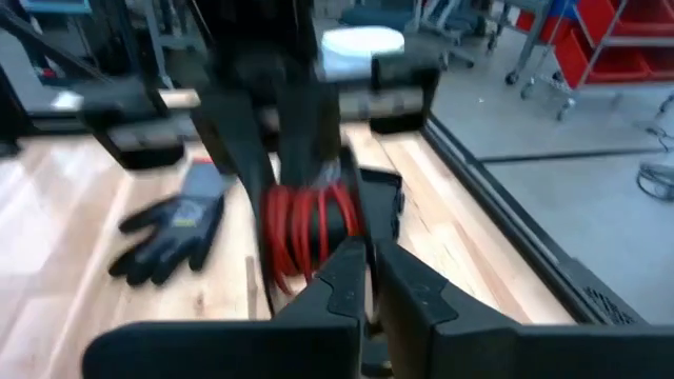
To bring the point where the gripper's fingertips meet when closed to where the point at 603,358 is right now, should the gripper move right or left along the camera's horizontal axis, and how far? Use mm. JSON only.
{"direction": "right", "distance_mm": 18}

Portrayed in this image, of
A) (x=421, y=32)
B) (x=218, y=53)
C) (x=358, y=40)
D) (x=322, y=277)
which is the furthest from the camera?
(x=421, y=32)

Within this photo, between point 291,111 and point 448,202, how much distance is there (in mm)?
428

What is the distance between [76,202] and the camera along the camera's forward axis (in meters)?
0.468

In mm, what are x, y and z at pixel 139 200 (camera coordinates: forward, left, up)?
(483, 284, -13)

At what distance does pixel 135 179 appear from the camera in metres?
0.517

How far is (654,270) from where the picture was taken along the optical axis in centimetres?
153.2

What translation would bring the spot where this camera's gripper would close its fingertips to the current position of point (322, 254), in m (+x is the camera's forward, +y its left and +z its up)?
(0.004, 0.016, -0.002)

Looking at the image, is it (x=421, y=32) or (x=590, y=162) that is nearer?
(x=590, y=162)

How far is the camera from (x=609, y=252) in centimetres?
159.8

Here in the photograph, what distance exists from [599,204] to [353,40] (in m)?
1.616

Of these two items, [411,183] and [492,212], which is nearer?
[492,212]

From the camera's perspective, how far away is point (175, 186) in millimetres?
512

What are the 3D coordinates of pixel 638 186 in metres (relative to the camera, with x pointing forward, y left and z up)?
(2.043, -1.818, 0.027)

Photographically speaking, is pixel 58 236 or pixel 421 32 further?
pixel 421 32

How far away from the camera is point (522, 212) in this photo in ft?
5.767

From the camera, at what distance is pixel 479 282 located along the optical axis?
0.419 meters

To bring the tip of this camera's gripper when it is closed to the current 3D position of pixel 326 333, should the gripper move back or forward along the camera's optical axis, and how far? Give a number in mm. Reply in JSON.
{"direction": "back", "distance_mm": 75}

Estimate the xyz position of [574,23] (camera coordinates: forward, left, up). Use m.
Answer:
(2.656, -1.857, 1.320)

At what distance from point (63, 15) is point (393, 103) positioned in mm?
2585

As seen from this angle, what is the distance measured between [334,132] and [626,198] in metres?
2.430

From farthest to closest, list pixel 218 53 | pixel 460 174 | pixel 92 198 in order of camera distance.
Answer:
pixel 460 174 → pixel 92 198 → pixel 218 53

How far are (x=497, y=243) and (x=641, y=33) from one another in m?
3.006

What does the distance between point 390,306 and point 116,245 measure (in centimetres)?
44.0

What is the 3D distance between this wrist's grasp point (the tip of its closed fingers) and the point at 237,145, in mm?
84

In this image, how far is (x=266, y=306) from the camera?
37.0 cm

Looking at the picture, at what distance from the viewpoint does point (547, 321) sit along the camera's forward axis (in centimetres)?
38.2
